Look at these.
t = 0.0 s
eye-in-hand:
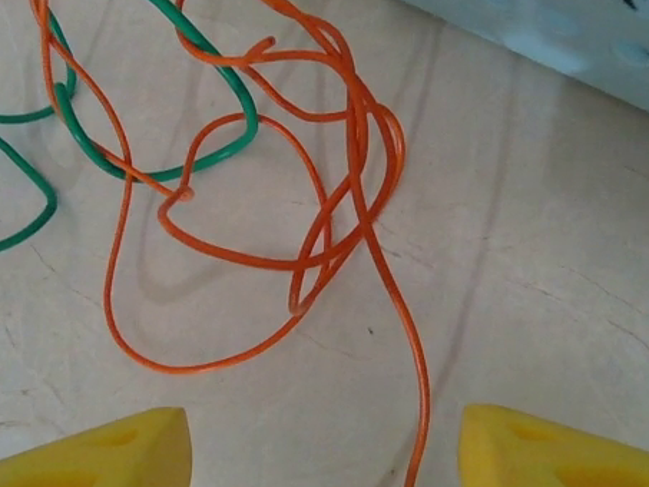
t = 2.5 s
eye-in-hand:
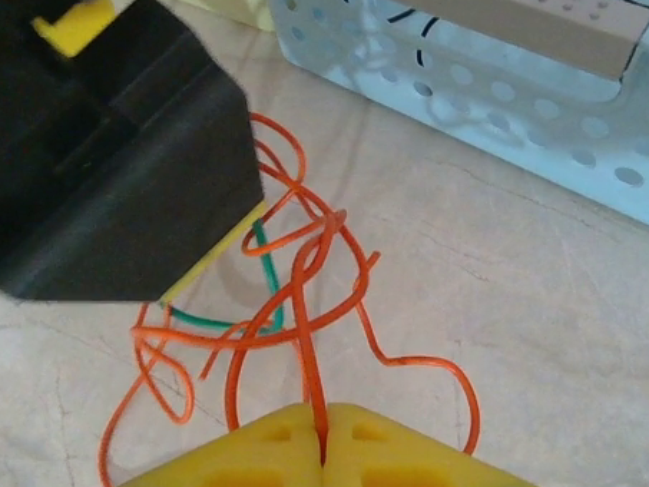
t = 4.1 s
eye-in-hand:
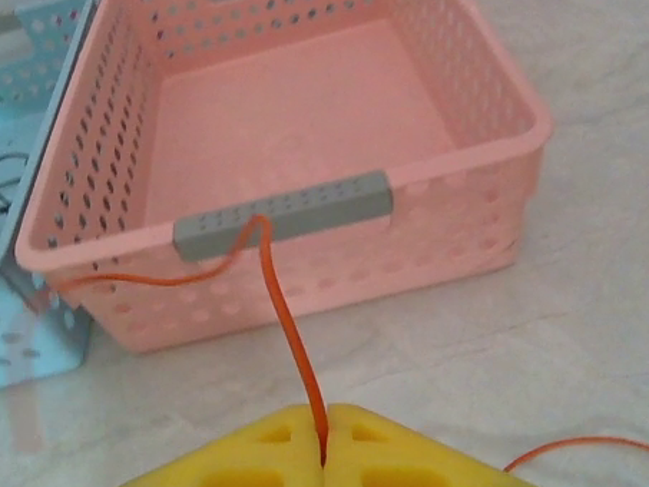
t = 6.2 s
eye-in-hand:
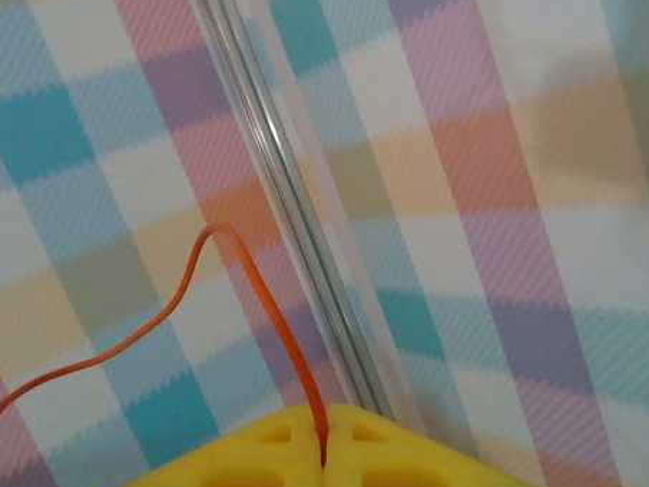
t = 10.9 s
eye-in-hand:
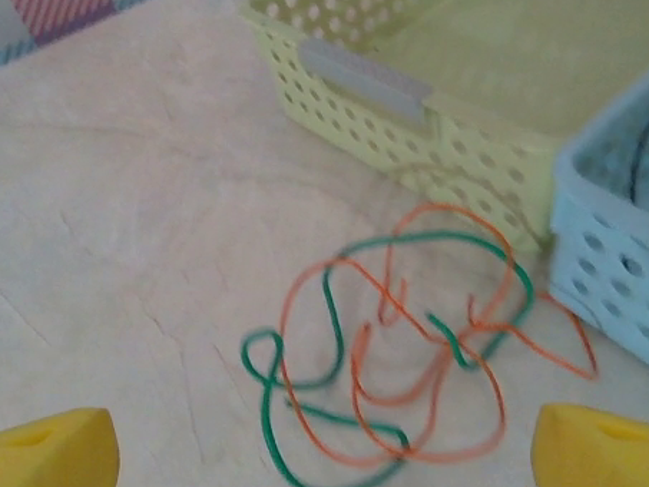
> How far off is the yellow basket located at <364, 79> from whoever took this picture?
Roughly 9.8 inches.
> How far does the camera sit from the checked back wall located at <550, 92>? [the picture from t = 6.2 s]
Roughly 15.7 inches.
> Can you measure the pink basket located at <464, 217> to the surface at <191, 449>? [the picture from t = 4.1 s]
Roughly 5.8 inches.
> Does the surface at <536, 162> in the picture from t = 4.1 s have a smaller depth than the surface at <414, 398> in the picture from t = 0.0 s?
No.
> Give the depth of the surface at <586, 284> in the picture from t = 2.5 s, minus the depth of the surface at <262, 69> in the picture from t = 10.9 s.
-9.1 inches.
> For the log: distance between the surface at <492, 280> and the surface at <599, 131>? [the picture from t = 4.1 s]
Roughly 4.8 inches.
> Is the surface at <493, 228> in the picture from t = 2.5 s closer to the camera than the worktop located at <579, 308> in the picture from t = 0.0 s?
No.
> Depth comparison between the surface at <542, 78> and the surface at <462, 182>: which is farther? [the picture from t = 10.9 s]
The surface at <542, 78>.
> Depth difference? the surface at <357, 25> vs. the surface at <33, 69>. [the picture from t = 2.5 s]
Roughly 4.3 inches.
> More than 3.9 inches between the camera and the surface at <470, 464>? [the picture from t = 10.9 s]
Yes.
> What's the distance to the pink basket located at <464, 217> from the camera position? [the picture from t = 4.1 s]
Roughly 8.8 inches.
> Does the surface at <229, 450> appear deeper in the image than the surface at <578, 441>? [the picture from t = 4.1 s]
No.
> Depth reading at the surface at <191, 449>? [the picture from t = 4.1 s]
Roughly 9.3 inches.
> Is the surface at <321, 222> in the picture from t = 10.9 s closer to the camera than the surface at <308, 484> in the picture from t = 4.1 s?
No.
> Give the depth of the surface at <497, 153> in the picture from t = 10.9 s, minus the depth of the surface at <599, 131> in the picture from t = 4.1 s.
-3.3 inches.
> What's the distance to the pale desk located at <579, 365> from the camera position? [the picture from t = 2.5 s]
Roughly 6.8 inches.
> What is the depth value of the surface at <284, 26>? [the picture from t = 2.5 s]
Roughly 8.7 inches.
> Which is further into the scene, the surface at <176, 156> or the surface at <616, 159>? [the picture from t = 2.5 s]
The surface at <616, 159>.
